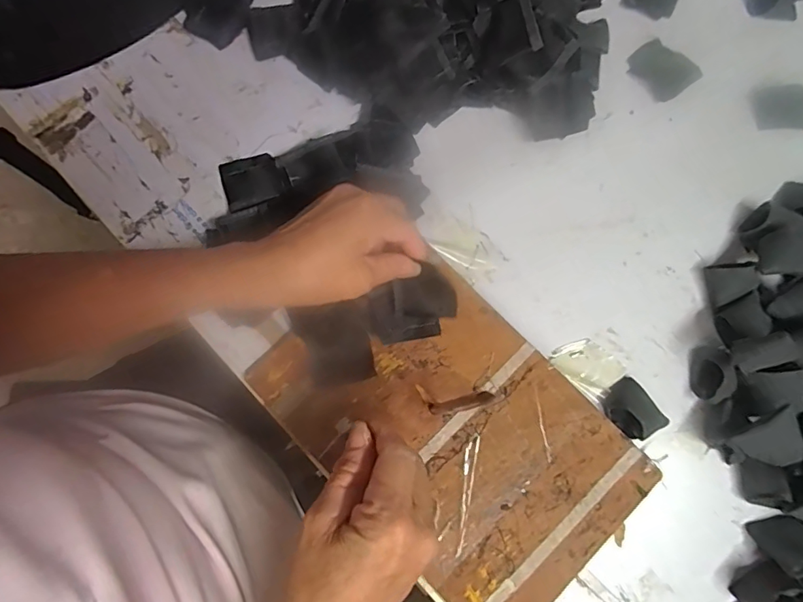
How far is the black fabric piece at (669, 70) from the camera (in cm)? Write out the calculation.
Opposite edges: (639, 47), (683, 90)
Actual span ≈ 5.6 cm
Span in pixels = sqrt((683 - 639)^2 + (90 - 47)^2) = 62 px
Focal length ≈ 490 px
Depth = focal length * actual span / span in pixels = 490 * 5.6 / 62 = 44.3 cm
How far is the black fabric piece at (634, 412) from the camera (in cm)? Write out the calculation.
Opposite edges: (612, 385), (652, 434)
Actual span ≈ 4.8 cm
Span in pixels = sqrt((652 - 612)^2 + (434 - 385)^2) = 63 px
Depth = focal length * actual span / span in pixels = 490 * 4.8 / 63 = 37.3 cm
